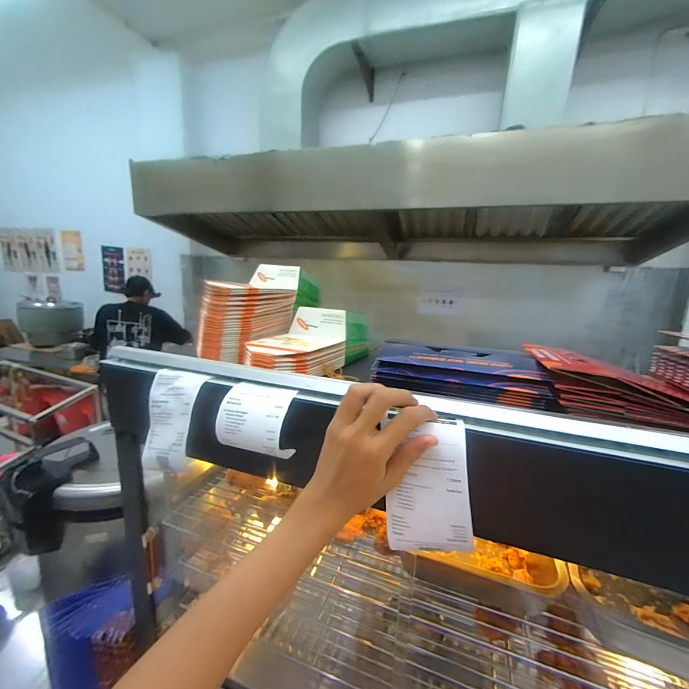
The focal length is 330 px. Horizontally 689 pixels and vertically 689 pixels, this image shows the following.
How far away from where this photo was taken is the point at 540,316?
2.370 metres

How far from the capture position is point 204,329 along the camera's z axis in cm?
49.4

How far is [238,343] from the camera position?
0.494 m

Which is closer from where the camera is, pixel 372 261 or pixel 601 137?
pixel 601 137

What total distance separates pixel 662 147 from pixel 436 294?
140.5cm

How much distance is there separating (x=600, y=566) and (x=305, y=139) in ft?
9.273

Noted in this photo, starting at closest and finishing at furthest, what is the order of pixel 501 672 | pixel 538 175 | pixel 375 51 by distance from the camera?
pixel 501 672, pixel 538 175, pixel 375 51

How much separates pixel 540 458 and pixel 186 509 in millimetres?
607

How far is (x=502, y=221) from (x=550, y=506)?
6.706 ft

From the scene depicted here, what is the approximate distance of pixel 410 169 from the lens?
5.652 ft

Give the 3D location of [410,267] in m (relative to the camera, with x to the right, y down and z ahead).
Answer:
(0.518, -0.605, 2.589)

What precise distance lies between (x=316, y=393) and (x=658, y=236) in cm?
258.4

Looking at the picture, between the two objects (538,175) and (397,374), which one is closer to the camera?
(397,374)

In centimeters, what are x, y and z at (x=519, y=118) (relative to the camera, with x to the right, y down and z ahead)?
(98.1, -126.9, 185.7)

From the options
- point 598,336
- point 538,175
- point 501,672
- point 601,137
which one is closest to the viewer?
point 501,672

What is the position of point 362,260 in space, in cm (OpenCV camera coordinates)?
(15.4, -70.6, 277.1)

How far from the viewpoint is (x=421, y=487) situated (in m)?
0.306

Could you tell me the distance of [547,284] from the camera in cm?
233.4

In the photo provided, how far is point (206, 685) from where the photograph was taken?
250 mm

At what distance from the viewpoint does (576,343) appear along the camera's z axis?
2.326 m

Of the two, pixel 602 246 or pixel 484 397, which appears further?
pixel 602 246

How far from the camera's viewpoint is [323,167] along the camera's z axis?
1658 millimetres

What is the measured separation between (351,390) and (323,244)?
2636 mm
